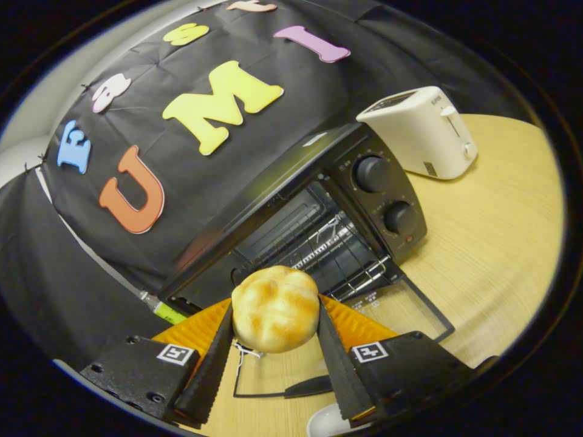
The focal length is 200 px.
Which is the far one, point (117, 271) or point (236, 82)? point (117, 271)
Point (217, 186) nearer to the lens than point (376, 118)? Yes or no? no
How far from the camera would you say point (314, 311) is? approximately 11.6 cm
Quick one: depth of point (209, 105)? approximately 51.1 cm
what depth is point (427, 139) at approximately 22.0 cm
